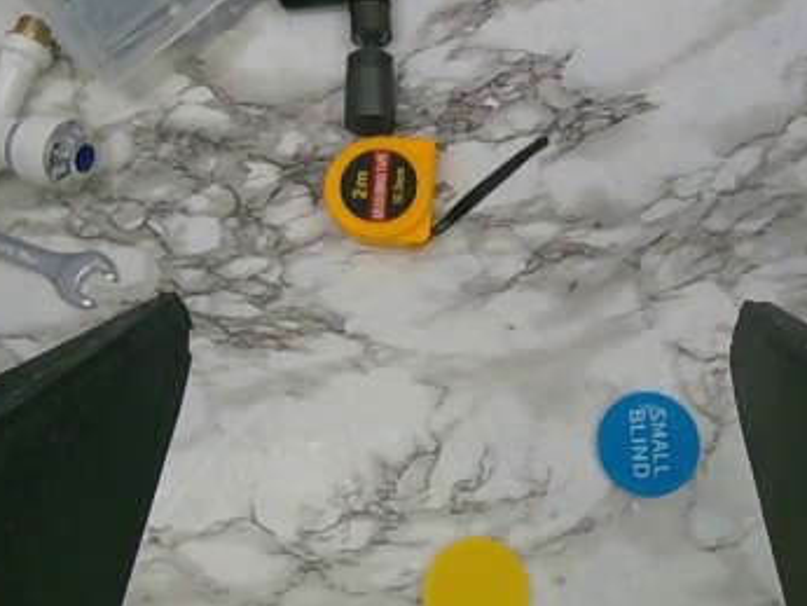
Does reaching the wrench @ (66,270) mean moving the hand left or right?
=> left
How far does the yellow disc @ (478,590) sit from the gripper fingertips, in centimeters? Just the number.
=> 32.1
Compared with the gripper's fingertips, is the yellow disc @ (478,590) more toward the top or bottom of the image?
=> bottom
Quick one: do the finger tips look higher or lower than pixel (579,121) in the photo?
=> lower
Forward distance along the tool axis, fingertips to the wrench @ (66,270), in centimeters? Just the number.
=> 20.0
